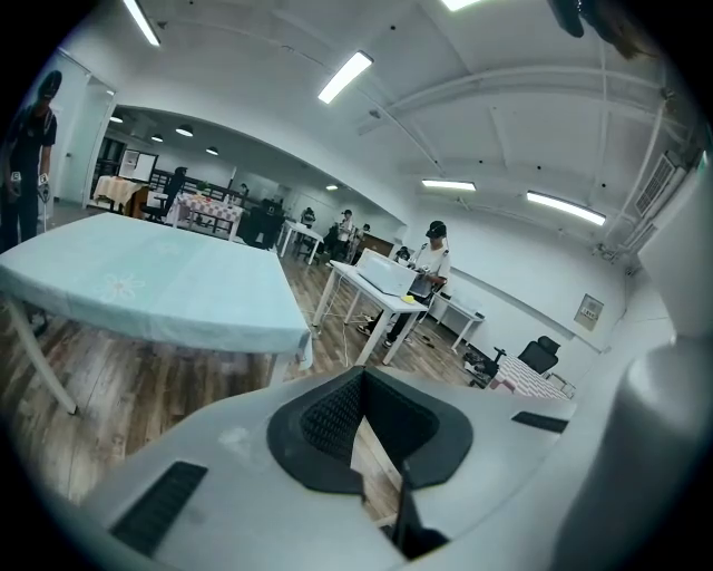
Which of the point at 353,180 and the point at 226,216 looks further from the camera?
the point at 353,180

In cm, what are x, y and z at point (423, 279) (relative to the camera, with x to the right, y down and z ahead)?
(66.4, -5.4, 169.8)

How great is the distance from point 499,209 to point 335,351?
4.150 meters

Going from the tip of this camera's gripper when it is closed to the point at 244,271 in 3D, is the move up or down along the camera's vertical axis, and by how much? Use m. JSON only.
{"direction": "up", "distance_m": 0.108}

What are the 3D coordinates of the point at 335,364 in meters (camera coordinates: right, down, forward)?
(-0.216, 0.707, 1.404)

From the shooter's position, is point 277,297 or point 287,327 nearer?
point 287,327

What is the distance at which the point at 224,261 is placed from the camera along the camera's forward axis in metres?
0.620

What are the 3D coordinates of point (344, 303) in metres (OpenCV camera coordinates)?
(-0.253, 0.318, 2.728)

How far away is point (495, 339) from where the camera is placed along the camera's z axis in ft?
9.370

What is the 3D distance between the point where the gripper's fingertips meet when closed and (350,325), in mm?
2120

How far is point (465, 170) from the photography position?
269.0 centimetres

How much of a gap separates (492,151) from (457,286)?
9.480ft

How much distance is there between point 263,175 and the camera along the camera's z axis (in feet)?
12.184

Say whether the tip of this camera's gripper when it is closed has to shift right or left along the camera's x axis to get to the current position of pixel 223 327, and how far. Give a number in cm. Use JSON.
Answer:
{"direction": "left", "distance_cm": 34.7}

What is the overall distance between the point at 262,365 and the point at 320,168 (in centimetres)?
366.3

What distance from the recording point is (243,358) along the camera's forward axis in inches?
39.56

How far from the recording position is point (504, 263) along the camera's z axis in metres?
2.930

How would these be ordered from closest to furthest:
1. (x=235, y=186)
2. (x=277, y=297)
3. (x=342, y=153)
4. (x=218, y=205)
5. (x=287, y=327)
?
1. (x=287, y=327)
2. (x=277, y=297)
3. (x=218, y=205)
4. (x=342, y=153)
5. (x=235, y=186)

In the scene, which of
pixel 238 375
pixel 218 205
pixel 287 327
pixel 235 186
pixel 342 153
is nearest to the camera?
pixel 287 327

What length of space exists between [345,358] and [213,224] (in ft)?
11.218

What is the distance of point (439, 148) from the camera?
2.636 m

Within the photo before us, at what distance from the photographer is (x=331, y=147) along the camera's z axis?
2979 millimetres

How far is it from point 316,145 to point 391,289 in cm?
344.8

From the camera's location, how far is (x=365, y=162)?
3.507 metres

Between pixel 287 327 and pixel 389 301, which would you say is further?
pixel 389 301

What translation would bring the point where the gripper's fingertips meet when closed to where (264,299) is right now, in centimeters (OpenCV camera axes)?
(-33.3, -0.3, 41.6)

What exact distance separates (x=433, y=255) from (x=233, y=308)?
174.5 centimetres
